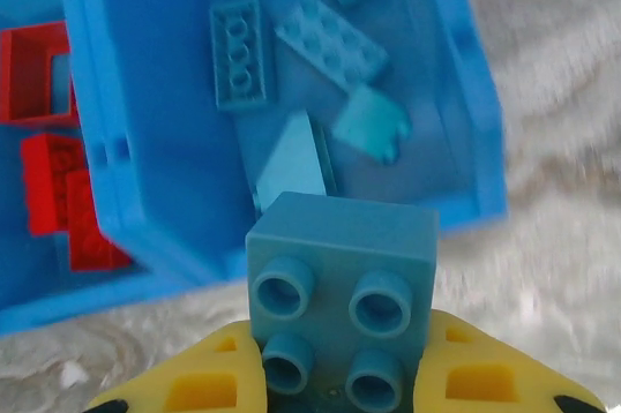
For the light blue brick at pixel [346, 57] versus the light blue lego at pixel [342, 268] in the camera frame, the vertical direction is up.
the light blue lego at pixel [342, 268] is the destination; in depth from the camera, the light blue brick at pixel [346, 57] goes closer
